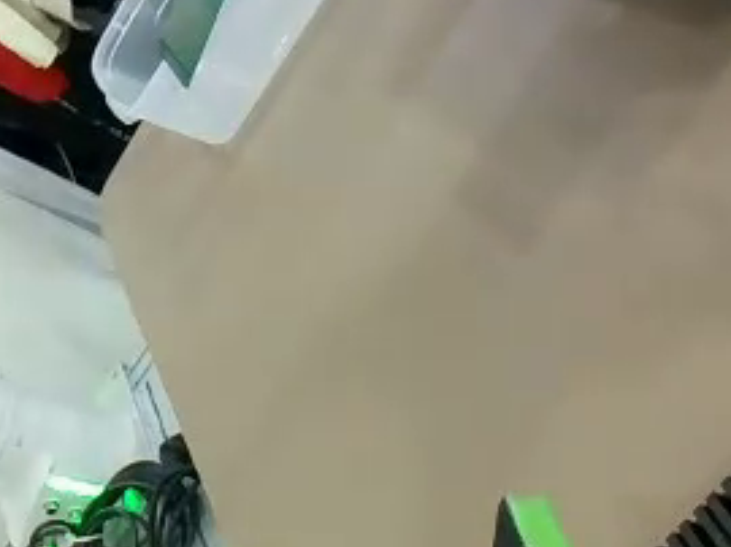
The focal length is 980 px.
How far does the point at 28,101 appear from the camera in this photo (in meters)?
2.27

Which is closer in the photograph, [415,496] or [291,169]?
[415,496]

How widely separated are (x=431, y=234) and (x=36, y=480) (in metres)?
0.59

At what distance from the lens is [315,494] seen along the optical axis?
582 millimetres

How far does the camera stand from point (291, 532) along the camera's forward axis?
0.58 metres

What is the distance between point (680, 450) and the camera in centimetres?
40.5

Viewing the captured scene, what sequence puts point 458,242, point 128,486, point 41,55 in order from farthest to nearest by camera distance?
1. point 41,55
2. point 128,486
3. point 458,242

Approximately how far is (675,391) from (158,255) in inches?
22.72

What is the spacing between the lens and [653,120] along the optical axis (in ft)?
1.62

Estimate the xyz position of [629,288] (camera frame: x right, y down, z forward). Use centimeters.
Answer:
(12.8, 0.7, 46.3)

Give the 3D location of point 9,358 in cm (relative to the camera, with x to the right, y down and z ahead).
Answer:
(-79.3, 19.5, 209.2)

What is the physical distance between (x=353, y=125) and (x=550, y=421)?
1.066 feet

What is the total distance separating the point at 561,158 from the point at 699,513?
230 millimetres

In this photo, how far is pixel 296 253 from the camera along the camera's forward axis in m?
0.71

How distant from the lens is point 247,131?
85.4 centimetres

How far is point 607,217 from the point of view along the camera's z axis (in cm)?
49.4

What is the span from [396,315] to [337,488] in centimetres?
10.9

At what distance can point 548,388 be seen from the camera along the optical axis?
47.8cm

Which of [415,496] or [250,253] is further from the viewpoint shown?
[250,253]

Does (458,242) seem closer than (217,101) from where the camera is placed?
Yes

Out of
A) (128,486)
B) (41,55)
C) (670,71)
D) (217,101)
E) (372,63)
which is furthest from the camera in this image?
(41,55)

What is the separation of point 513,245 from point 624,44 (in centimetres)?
12.9

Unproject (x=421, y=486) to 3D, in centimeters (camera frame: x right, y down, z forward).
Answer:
(3.1, 11.3, 51.8)
